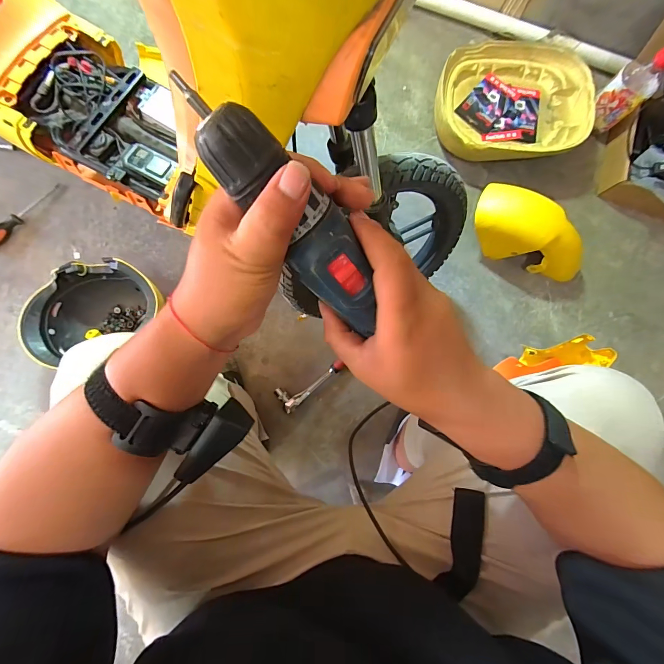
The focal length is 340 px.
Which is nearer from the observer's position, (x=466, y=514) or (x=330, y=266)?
(x=330, y=266)

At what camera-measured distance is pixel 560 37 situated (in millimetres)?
967

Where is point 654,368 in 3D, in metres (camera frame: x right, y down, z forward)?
(0.868, 0.097, 0.928)

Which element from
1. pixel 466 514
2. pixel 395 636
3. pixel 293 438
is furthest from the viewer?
pixel 293 438

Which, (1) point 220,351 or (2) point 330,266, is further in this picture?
(1) point 220,351

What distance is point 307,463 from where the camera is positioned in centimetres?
79.5

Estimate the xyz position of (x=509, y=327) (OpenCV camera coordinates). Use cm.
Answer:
(45.9, -1.1, 89.1)

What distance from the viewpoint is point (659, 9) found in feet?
2.882

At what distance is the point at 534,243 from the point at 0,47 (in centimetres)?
107.2

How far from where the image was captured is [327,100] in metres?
0.281

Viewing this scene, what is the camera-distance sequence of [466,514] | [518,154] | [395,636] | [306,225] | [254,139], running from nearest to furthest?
[254,139] → [306,225] → [395,636] → [466,514] → [518,154]

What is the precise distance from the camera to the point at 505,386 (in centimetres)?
25.8

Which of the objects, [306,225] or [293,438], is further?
[293,438]

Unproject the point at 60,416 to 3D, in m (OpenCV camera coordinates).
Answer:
(-0.187, 0.058, 0.238)

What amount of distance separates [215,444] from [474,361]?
20.5cm

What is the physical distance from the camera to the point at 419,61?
965mm

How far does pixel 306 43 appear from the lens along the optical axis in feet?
0.796

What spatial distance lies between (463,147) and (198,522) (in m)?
0.953

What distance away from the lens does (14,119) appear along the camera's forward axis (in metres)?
0.575

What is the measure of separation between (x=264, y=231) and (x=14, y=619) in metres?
0.262

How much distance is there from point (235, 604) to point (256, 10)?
17.68 inches

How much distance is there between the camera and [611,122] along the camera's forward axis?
930 mm

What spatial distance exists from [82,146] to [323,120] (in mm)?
549
